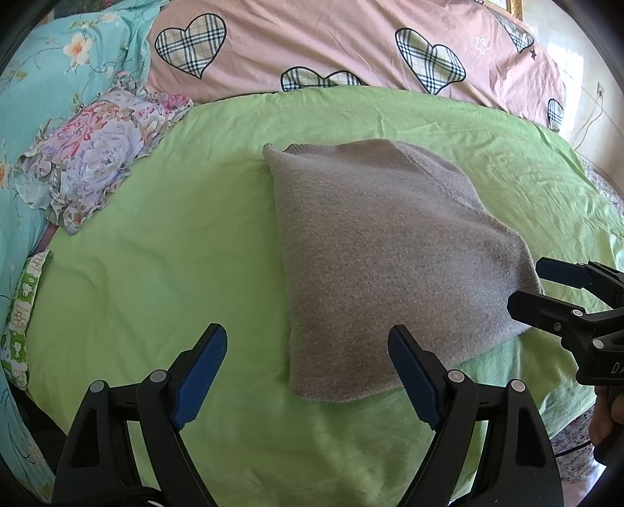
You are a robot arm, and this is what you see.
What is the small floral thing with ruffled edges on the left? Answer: A floral cushion
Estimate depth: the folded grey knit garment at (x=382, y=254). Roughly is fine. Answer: 16 cm
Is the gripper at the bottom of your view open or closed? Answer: It is open.
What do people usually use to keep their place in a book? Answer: A bookmark
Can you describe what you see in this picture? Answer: A folded grey-brown cloth item lies on a light green sheet, with a pink heart-patterned fabric behind it, floral fabrics to the left and black gripper jaws in front.
